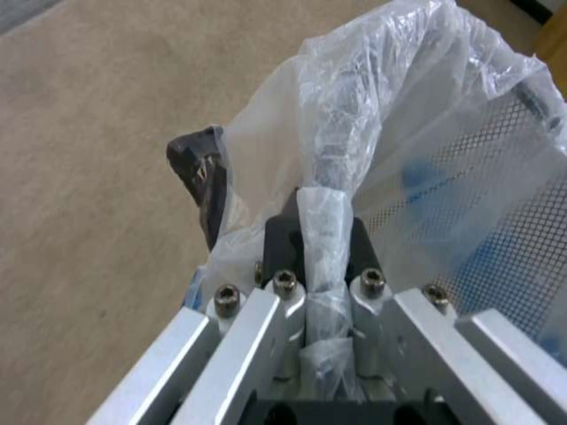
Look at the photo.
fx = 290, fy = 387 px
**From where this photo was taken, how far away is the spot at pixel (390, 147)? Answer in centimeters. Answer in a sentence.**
The range from the camera to the spot at pixel (390, 147) is 19.3 centimeters.

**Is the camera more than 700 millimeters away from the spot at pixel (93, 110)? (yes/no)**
no

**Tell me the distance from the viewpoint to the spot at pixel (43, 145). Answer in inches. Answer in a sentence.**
Seen from the camera, the spot at pixel (43, 145) lies at a depth of 17.3 inches.

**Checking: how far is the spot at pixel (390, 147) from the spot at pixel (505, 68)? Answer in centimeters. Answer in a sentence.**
The spot at pixel (505, 68) lies at a distance from the spot at pixel (390, 147) of about 6.6 centimeters.

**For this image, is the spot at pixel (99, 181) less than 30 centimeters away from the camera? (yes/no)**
no

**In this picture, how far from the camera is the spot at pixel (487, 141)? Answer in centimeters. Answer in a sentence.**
From where the picture was taken, the spot at pixel (487, 141) is about 18.4 centimeters away.

